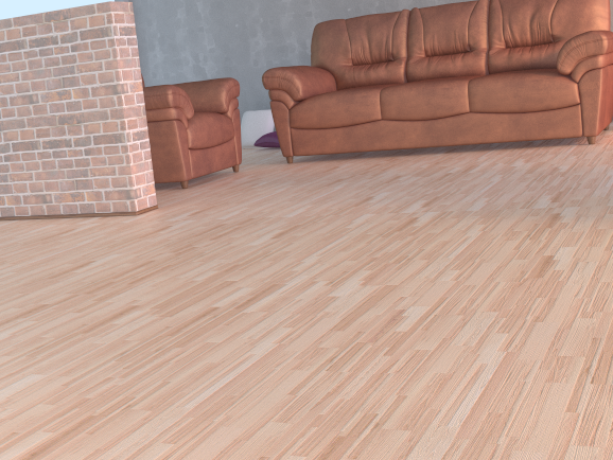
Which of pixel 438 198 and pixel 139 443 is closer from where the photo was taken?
pixel 139 443

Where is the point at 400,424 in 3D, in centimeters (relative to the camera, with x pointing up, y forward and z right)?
(-34, 167, 16)

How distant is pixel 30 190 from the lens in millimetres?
4845

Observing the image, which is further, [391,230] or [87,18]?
[87,18]

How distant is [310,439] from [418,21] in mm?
5331

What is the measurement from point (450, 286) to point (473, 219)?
1011mm

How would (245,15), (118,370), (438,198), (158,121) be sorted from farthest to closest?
(245,15) > (158,121) > (438,198) > (118,370)

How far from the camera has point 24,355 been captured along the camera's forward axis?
91.1 inches

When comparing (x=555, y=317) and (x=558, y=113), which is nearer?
(x=555, y=317)

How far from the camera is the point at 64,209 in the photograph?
479cm

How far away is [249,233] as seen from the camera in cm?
376

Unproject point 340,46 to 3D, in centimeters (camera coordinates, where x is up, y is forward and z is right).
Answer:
(133, 678, 25)

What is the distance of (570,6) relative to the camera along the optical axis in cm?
618

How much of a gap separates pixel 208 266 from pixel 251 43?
5282mm

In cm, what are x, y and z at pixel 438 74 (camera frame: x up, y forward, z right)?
(106, 643, 89)

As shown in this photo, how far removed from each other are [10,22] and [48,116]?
53 centimetres

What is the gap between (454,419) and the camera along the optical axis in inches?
66.0

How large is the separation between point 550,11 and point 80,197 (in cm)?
337

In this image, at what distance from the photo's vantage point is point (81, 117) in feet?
15.2

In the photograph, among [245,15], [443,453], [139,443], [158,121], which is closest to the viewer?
[443,453]

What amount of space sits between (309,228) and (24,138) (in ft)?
6.15

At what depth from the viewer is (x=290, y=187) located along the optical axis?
511 cm

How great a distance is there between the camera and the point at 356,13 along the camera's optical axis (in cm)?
776
